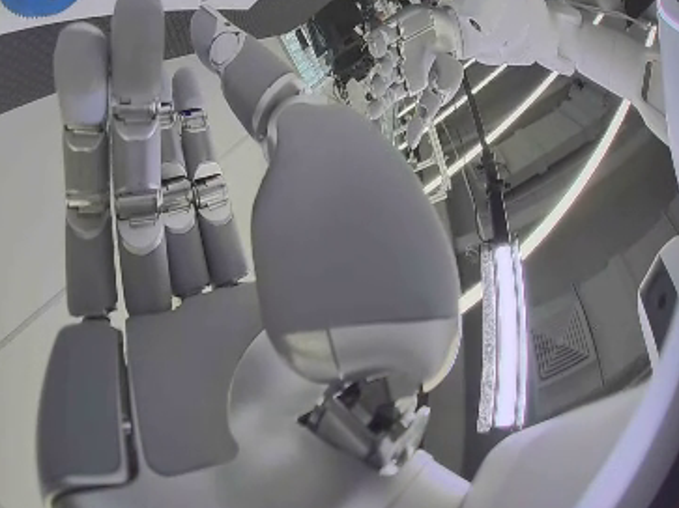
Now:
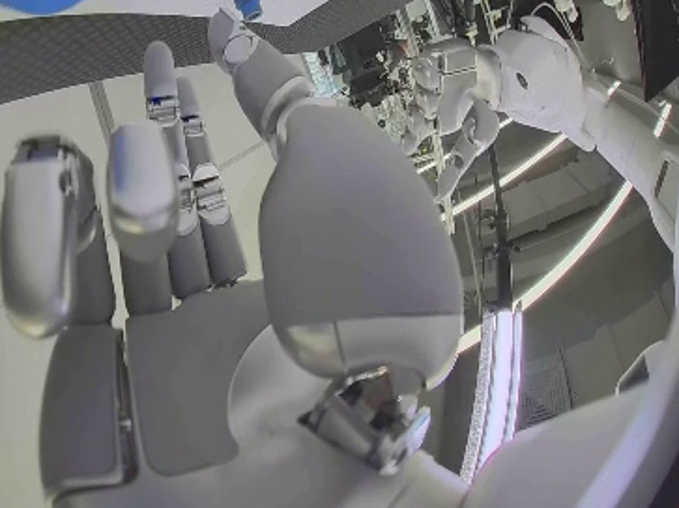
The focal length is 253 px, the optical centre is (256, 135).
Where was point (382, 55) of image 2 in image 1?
[360, 28]
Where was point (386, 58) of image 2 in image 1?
[364, 31]
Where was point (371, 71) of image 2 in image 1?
[352, 47]
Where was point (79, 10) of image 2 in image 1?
[69, 15]
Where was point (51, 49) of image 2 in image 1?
[49, 52]
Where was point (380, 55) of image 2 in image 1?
[358, 28]
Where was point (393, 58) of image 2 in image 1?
[371, 30]
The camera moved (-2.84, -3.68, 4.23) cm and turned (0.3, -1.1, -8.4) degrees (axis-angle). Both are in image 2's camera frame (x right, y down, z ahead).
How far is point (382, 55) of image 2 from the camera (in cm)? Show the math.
In image 1: (360, 28)
Lens distortion: too large to triangulate
Depth by eye ≈ 165.0 cm
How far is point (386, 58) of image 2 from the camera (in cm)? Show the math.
In image 1: (364, 31)
Lens distortion: too large to triangulate
Depth by eye ≈ 165.4 cm
